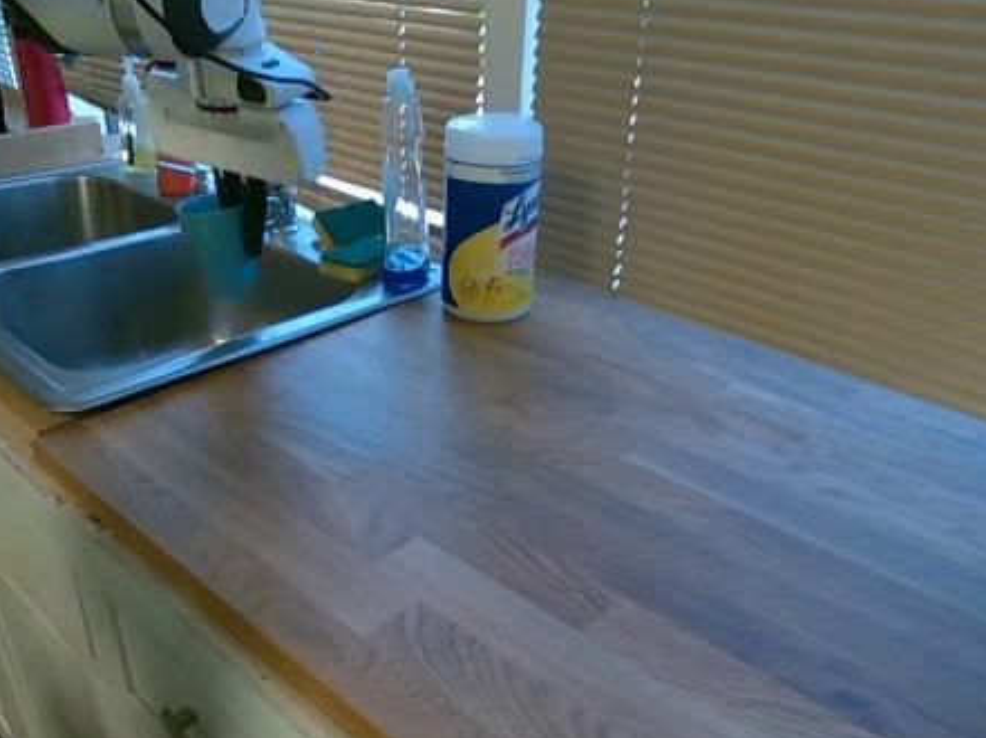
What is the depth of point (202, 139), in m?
0.87
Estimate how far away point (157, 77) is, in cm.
87.7
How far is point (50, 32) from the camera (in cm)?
71.4
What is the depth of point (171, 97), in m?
0.86
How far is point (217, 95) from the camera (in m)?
0.80
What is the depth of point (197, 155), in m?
0.89
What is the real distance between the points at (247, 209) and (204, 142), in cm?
7.5
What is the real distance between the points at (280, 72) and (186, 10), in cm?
12.6
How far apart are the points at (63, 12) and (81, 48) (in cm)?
3.5
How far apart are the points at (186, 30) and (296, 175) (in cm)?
17.6
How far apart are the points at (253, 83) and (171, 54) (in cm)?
9.0
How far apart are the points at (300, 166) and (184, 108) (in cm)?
14.6
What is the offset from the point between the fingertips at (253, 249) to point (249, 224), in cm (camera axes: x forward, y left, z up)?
-3.4, -0.2, 1.8
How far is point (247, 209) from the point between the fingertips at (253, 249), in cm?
5.5
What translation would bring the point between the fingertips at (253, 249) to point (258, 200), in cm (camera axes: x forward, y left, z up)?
-4.9, -1.4, 3.9
